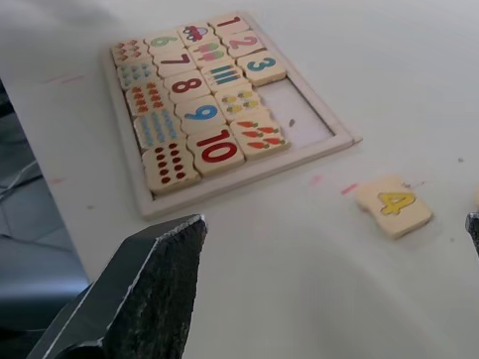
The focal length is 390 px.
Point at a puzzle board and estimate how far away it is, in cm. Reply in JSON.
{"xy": [166, 75], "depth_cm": 29.1}
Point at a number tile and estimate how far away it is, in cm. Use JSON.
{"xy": [397, 209], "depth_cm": 20.5}
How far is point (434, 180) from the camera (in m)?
0.220
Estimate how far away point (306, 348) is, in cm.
16.2
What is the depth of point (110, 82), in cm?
29.3
